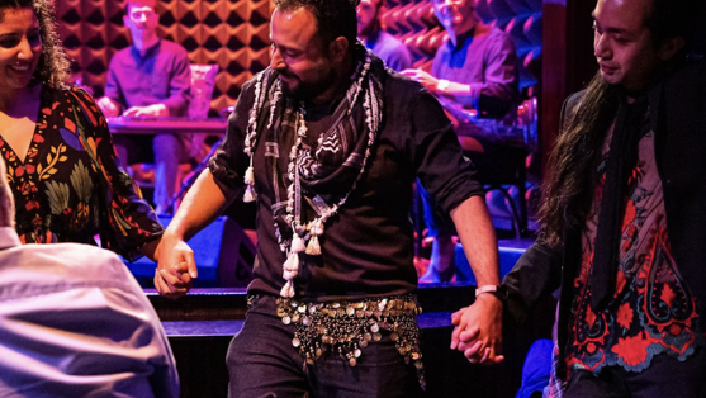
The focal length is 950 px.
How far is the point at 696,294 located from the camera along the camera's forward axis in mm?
1875

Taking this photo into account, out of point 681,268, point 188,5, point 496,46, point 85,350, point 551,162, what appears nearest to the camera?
point 85,350

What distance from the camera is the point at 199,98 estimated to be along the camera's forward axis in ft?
23.4

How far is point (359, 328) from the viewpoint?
83.8 inches

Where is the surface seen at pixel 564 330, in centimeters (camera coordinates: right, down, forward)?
(47, 29, 214)

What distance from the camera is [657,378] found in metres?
1.92

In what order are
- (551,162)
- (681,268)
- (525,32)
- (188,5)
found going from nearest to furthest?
1. (681,268)
2. (551,162)
3. (525,32)
4. (188,5)

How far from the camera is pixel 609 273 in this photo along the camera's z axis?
1.98 meters

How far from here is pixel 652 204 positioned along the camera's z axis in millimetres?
1993

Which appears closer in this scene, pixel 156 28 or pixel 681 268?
pixel 681 268

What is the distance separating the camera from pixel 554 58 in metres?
5.06

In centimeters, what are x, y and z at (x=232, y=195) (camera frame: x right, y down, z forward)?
(-31, -1, 242)

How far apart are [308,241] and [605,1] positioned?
2.70ft

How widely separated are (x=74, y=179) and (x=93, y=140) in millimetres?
142

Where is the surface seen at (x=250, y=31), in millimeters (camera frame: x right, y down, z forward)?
(-986, -1612, 9114)

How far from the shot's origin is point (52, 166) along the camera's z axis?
2279 millimetres

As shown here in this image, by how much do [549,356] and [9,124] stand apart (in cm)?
161

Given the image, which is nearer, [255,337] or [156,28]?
[255,337]

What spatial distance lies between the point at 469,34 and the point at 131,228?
368 centimetres

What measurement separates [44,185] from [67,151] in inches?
4.5

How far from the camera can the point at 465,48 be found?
18.6 ft

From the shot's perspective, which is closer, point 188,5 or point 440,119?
point 440,119

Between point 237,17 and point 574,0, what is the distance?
481 centimetres
